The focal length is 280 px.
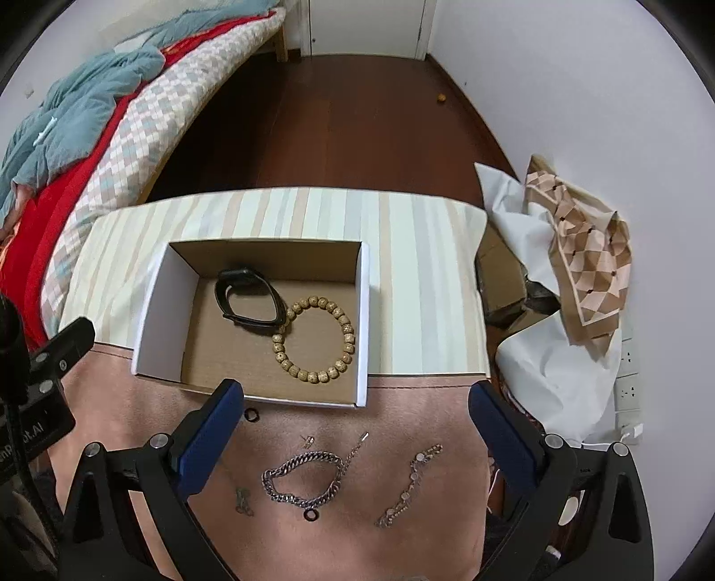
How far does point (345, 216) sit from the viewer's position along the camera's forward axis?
0.298 metres

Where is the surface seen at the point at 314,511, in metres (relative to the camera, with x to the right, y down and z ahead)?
(-0.036, 0.183, 0.190)

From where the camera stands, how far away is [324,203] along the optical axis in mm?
303

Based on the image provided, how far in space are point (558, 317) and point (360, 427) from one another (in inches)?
21.93

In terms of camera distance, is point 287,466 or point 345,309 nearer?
point 287,466

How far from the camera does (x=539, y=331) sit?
552 millimetres

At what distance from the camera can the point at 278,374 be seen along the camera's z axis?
23.4 cm

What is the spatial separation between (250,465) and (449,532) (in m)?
0.199

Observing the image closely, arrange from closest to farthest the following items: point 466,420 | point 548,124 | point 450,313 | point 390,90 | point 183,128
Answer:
point 466,420 < point 450,313 < point 183,128 < point 548,124 < point 390,90

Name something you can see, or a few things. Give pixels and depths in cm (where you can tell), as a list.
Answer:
- silver chain bracelet (304, 481)
- patterned cloth (586, 242): 47.0 cm
- striped mat (420, 286): 27.2 cm
- wooden bead bracelet (315, 340)
- open cardboard box (157, 313): 19.0 cm
- black wristband (248, 304): 25.5 cm

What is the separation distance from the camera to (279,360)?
0.234m

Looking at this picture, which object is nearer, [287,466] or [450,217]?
[287,466]

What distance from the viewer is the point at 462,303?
267mm

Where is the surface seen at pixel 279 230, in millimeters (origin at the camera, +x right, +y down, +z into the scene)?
(-83, -81, 288)

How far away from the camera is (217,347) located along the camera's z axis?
239mm

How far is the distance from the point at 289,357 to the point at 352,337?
0.196ft

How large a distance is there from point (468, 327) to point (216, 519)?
0.316 m

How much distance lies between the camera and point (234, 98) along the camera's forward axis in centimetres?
113.2
